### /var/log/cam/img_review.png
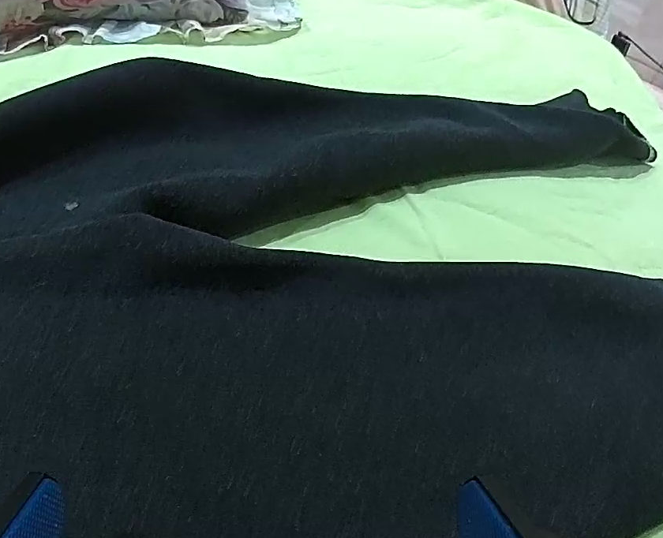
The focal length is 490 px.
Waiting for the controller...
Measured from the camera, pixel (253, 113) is 28.1 centimetres away.
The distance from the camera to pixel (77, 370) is 14.9 centimetres.
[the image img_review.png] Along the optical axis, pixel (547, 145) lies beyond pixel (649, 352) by 12.3 centimetres.
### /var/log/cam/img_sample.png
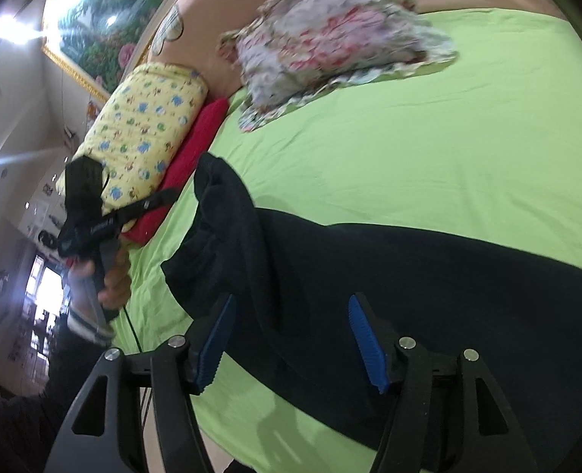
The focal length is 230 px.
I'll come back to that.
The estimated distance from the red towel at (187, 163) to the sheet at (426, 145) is 51.2 centimetres.
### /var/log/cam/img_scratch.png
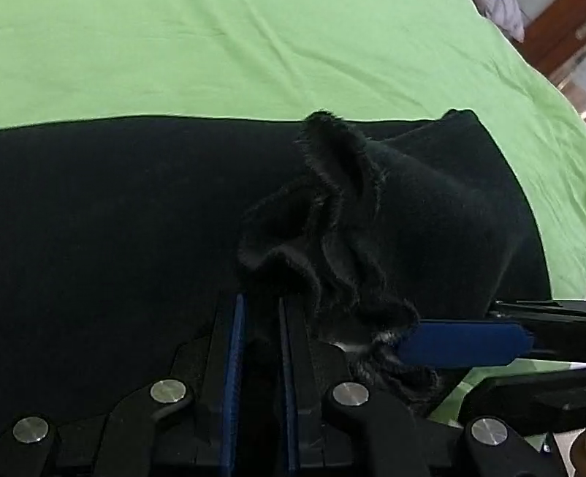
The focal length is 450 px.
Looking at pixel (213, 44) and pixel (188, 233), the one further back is pixel (213, 44).
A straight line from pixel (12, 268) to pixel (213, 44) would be 15.5 centimetres long.
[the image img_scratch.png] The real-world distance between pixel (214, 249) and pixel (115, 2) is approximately 14.1 centimetres.
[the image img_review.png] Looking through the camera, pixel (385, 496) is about 13.8 centimetres away.
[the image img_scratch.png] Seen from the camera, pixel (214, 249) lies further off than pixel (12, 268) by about 3.3 centimetres.
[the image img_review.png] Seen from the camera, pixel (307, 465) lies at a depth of 14.2 centimetres.
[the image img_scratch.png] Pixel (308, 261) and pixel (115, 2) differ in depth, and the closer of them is pixel (308, 261).
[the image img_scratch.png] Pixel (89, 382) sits 11.2 centimetres from the camera.
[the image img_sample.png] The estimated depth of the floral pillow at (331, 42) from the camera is 27.7 centimetres.
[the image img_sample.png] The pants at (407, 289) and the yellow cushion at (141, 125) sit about 65.7 centimetres from each other.
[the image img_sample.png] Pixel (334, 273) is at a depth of 17.9 centimetres.
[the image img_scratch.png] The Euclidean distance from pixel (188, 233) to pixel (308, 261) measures 4.3 centimetres.
